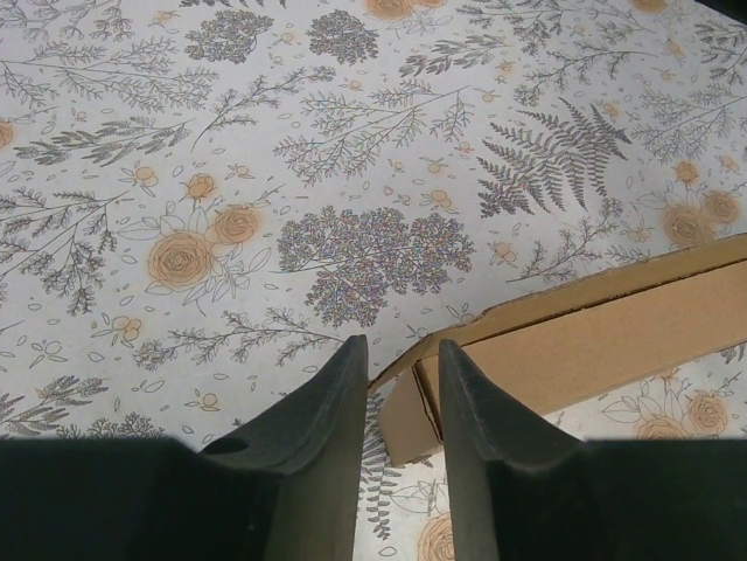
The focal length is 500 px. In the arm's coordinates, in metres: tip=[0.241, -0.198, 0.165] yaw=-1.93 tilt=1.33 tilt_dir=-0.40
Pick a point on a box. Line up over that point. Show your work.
Box: at (587, 336)
Where the gripper would land: (371, 436)
Offset right in the picture ≈ 0.072 m
Offset up in the picture ≈ 0.016 m
Picture right, in the arm's axes = (cos(yaw), sin(yaw)) = (cos(-1.93), sin(-1.93)) = (-0.352, -0.936)
Picture up, in the arm's axes = (-sin(yaw), cos(yaw)) = (0.936, -0.352)
Move = offset right × picture right + offset up × picture up = 0.072 × (-0.352, -0.936) + 0.016 × (0.936, -0.352) = (-0.010, -0.073) m
New position = tip + move = (0.241, -0.198) + (-0.010, -0.073) = (0.231, -0.271) m
Length of the move = √((-0.010)² + (-0.073)²) = 0.074 m
Lined up already (within 0.02 m)? 0.074 ≥ 0.02, so no
